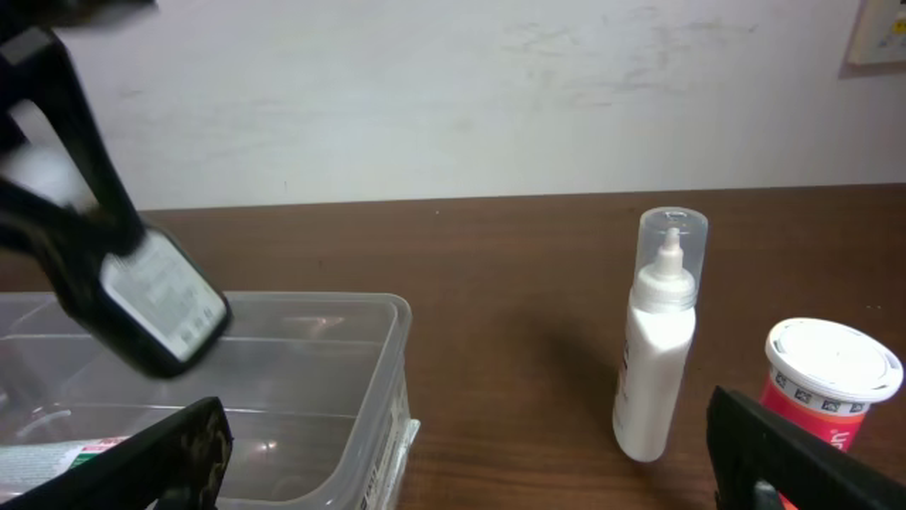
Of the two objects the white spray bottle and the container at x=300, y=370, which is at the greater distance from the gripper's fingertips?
container

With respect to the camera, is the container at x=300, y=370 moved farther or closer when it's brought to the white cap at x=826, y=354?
closer

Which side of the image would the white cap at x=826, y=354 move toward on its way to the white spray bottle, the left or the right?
left

